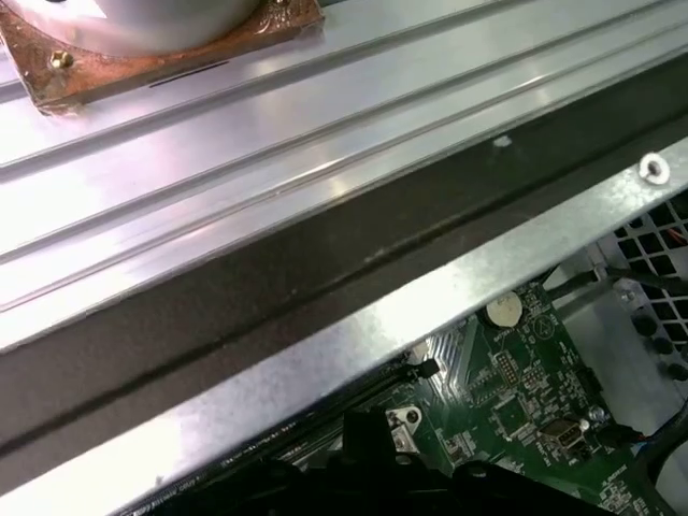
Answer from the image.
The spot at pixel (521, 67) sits twenty-seven centimetres from the camera.
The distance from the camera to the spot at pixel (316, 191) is twenty-two centimetres.
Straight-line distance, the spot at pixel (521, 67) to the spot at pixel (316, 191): sixteen centimetres.
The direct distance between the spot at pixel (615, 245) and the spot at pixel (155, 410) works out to twenty-seven centimetres.
